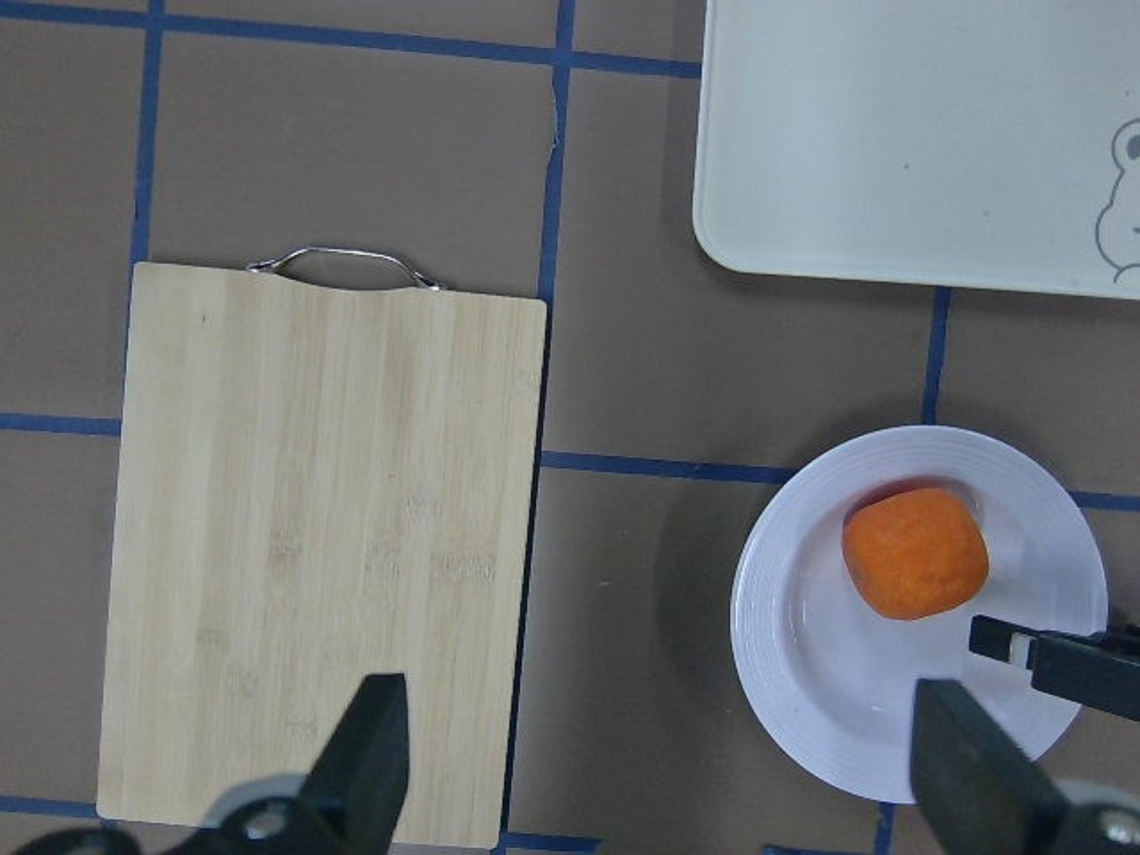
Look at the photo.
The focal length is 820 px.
<question>Edge to edge, how wide is the orange (centimetres)? Tell me briefly.</question>
<answer>Maybe 7.4 cm.</answer>
<question>What depth does the camera see the orange at (centimetres)? Tell me briefly.</question>
<answer>About 45.6 cm.</answer>
